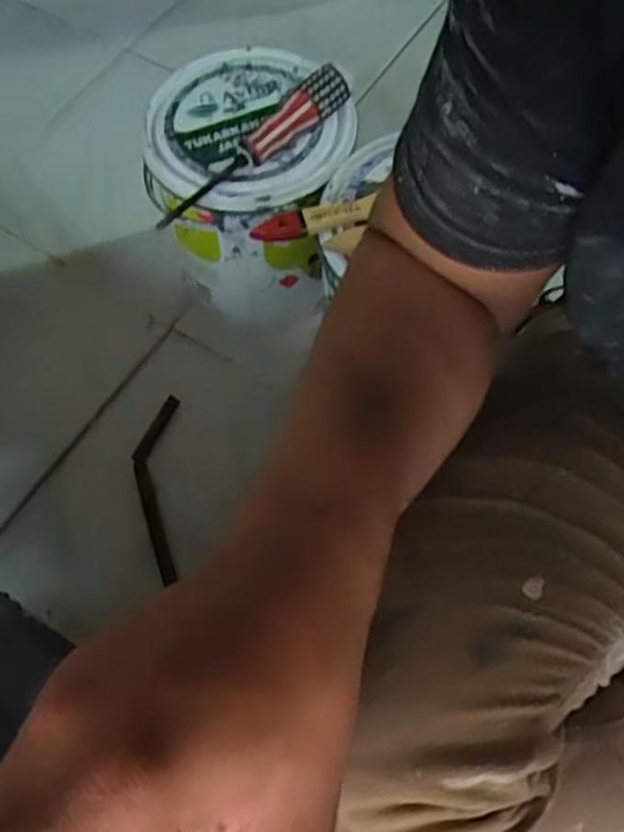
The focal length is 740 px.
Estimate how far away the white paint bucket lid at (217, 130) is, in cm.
60.1
